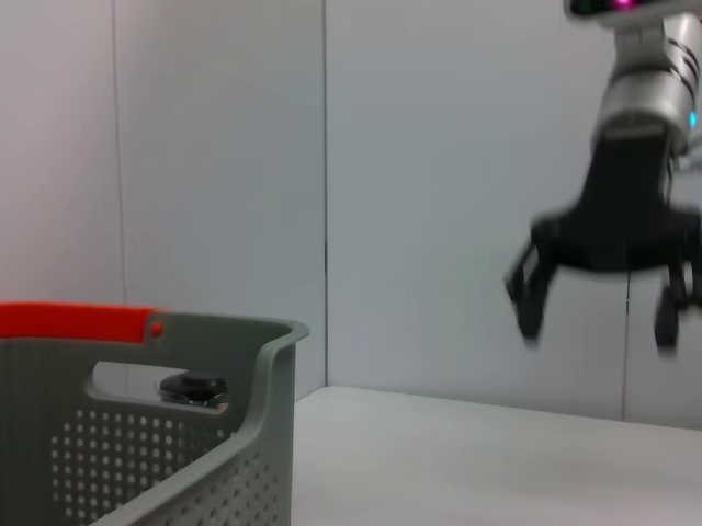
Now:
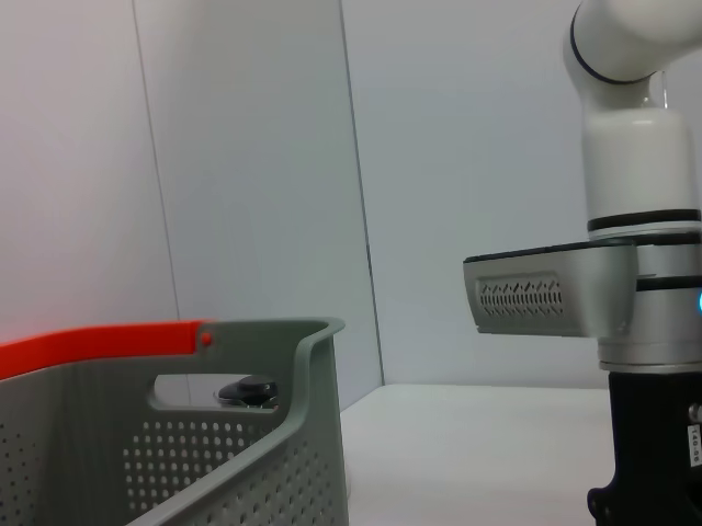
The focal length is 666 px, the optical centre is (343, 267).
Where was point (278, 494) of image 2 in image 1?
[223, 509]
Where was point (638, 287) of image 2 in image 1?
moved
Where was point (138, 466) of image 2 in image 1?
[67, 455]
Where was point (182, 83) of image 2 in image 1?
[156, 53]
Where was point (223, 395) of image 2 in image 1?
[164, 386]
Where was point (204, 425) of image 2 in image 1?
[143, 420]
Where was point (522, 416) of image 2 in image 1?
[464, 433]
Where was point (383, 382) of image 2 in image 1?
[326, 383]
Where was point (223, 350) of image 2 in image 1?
[173, 342]
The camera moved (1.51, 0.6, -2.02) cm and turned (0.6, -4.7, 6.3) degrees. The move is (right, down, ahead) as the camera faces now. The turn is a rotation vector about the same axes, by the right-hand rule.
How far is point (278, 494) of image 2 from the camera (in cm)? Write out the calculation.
In image 1: (223, 509)
Lens distortion: small
With the camera's turn undone = (223, 509) rotated by (-0.6, 4.7, -6.3) degrees = (306, 523)
Disparity in y = 523 − 494 = 29 px
Pixels from centre = 523 − 267 = 256 px
Depth = (focal length × move down − pixels from centre × move ahead) ÷ disparity = (666 × 0.6 − 256 × (-2.02)) ÷ 29 = (399.6 − (-517.12)) ÷ 29 = 916.72 ÷ 29 = 31.6 cm
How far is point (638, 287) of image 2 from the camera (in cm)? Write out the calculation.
In image 1: it moved, so can't triangulate
Depth ≈ 31.3 cm
